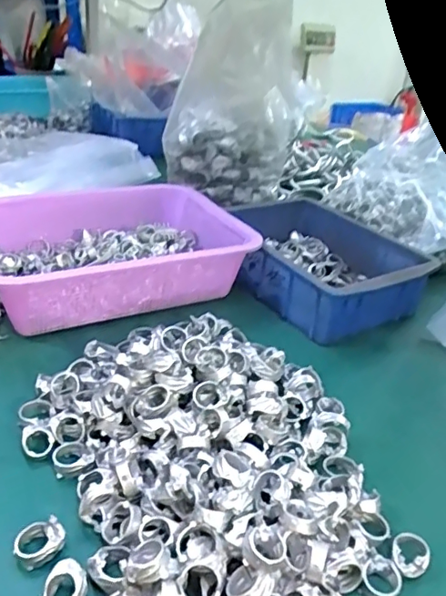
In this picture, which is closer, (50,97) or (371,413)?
(371,413)

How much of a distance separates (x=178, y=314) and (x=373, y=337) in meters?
0.220

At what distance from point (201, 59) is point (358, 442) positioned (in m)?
0.586

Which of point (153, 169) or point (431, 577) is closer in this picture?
point (431, 577)

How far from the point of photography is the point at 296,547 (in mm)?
325

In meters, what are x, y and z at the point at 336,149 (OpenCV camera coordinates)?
(0.229, -0.299, 1.084)

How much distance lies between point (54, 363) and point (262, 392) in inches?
7.67

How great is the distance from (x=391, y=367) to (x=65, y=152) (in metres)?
0.503

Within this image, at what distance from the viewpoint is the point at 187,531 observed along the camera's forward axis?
331 millimetres

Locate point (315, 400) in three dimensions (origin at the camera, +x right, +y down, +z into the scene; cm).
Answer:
(8.1, 9.0, 47.0)

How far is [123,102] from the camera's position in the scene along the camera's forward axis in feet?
3.861

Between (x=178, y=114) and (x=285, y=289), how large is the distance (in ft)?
1.110

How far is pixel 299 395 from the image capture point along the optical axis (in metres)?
0.465

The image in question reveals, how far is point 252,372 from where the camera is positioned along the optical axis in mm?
464

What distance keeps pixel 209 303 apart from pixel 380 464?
275mm

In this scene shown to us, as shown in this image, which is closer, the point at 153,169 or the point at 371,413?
the point at 371,413

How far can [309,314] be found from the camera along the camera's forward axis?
56.7 centimetres

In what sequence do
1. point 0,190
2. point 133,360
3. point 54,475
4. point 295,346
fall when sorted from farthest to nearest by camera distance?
point 0,190, point 295,346, point 133,360, point 54,475

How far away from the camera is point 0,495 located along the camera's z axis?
37.3cm

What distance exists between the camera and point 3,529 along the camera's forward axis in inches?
13.80

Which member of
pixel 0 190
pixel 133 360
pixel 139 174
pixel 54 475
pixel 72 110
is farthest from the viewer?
pixel 72 110

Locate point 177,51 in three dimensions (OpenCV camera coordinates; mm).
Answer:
(-110, -602, 1311)

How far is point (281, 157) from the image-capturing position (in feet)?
2.670
